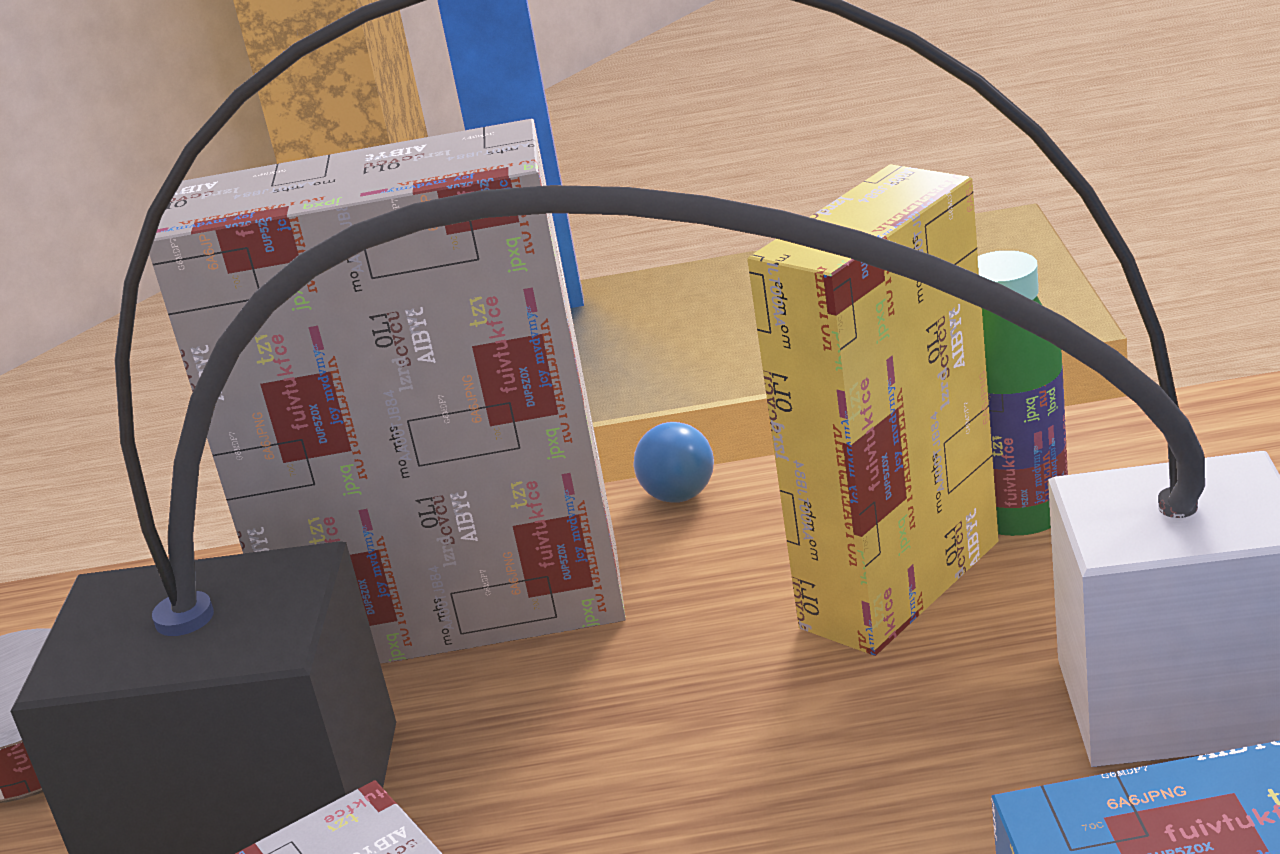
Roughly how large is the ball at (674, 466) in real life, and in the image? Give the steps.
Physical size ≈ 3.9 cm
Edge pixels: (674, 422), (674, 502)
Size in the image = 502 - 422 = 80 px
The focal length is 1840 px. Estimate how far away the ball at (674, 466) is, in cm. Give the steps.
Depth = focal length · physical size / size in the image = 1840 · 3.9 / 80 = 89.7 cm
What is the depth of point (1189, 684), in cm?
67.0
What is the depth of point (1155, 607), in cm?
65.3
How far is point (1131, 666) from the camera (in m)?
0.67
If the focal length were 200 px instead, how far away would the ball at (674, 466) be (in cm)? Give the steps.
Depth = focal length · physical size / size in the image = 200 · 3.9 / 80 = 9.8 cm
